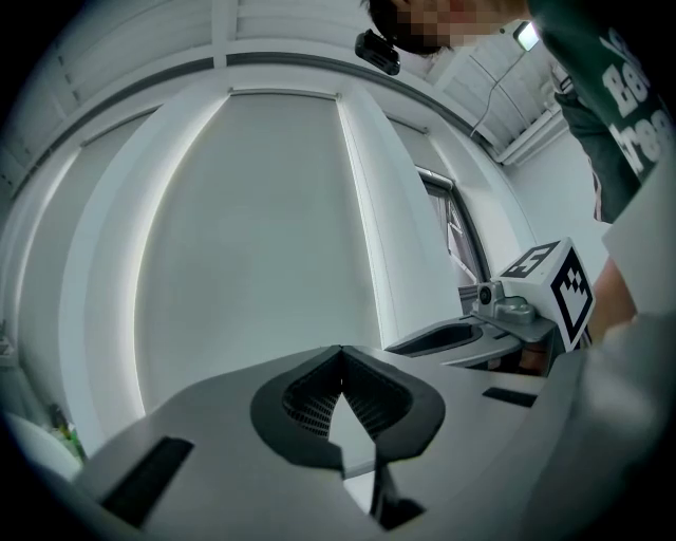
Work out how much farther pixel (421,188) lies from the camera than pixel (420,260) does. Measure in cm. Leave out the unit. 6.5
Work out how much farther pixel (314,300) lies from the camera than pixel (408,297) does. Measure in cm. Leave out the unit. 6.1
What is the depth value of pixel (237,260), in cm? Leave out the unit. 39.8
What's the camera's distance to pixel (439,297), in cm? Leave out the unit. 29.7
Depth of pixel (395,192) from the viewer, in cm? Leave out the unit. 39.8
Tell me how far it is between pixel (395,192) and pixel (439,297). Measure in cm. Leave out the unit. 29.1
I'm wondering how far pixel (408,297) is from pixel (421,188). Measure in cm. Leave out the unit. 30.5
